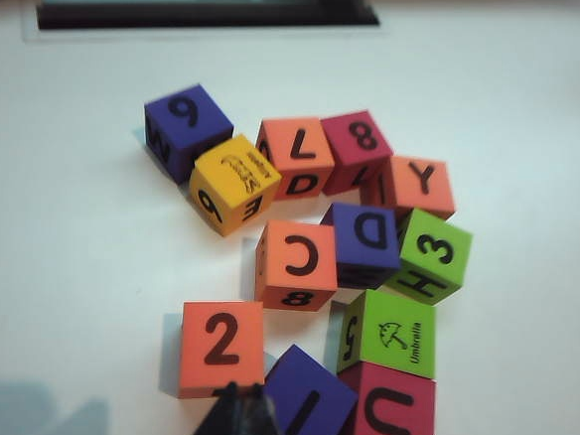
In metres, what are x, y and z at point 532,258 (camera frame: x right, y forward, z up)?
(0.225, 0.421, -0.038)

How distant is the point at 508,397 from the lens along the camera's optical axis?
34.7 centimetres

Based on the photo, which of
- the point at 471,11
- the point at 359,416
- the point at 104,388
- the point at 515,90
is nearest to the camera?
the point at 359,416

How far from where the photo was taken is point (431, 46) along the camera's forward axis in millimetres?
552

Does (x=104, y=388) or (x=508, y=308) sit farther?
(x=508, y=308)

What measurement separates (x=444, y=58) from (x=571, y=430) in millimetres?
409

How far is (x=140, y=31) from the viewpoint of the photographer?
456mm

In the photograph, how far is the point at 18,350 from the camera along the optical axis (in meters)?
0.289

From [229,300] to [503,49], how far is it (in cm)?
48.9

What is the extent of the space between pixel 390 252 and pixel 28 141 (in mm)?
300

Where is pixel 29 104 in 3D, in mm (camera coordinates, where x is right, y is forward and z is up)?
(-221, 383, 95)

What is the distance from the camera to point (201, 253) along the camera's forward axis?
351mm

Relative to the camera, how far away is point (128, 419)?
0.284 m

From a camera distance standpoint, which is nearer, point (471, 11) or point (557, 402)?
point (557, 402)

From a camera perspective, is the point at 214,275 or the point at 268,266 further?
the point at 214,275

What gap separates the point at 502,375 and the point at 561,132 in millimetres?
316

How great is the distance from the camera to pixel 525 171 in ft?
1.571

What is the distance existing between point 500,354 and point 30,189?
15.36 inches

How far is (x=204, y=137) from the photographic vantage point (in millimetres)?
346

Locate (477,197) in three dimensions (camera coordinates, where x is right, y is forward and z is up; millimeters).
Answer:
(184, 445, 20)

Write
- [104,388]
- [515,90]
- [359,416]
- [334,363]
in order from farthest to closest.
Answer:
[515,90], [334,363], [104,388], [359,416]

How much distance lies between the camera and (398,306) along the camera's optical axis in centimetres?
31.1

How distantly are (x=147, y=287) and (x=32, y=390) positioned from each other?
93 millimetres
